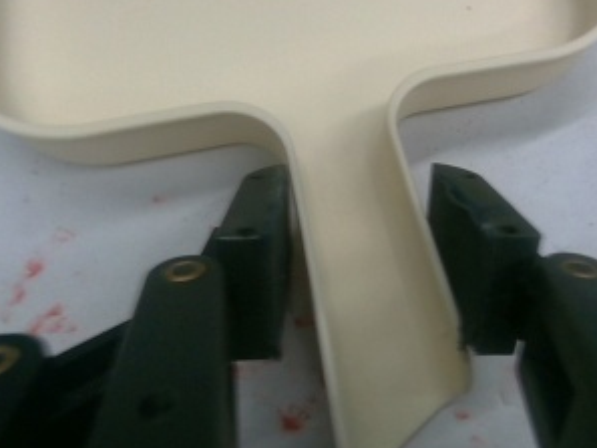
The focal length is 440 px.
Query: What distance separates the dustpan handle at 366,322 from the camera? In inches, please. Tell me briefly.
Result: The dustpan handle at 366,322 appears at a camera distance of 3.8 in.
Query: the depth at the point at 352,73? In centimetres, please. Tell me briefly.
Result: The point at 352,73 sits 11.6 cm from the camera.
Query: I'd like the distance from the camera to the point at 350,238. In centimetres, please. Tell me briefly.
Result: The point at 350,238 has a depth from the camera of 10.1 cm.
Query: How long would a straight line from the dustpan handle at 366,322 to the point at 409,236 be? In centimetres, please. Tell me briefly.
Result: Going straight from the dustpan handle at 366,322 to the point at 409,236 covers 2.2 cm.
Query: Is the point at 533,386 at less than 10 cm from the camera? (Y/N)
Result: Y
